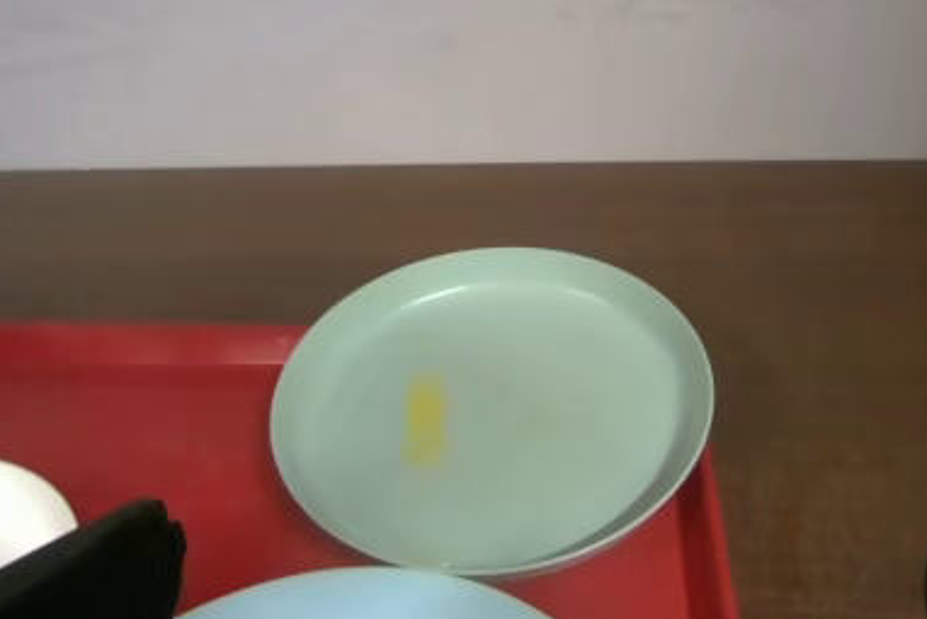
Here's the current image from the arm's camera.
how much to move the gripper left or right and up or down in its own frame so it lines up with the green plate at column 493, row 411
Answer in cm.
The gripper should go 2.6 cm to the left and 13.7 cm down.
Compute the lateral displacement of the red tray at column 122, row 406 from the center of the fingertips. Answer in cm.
Around 20.4 cm to the left.
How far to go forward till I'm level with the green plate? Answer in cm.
That'd be 21.7 cm.
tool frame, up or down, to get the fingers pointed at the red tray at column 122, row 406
In the tool frame, pointing straight at the red tray at column 122, row 406 requires the gripper to move down.
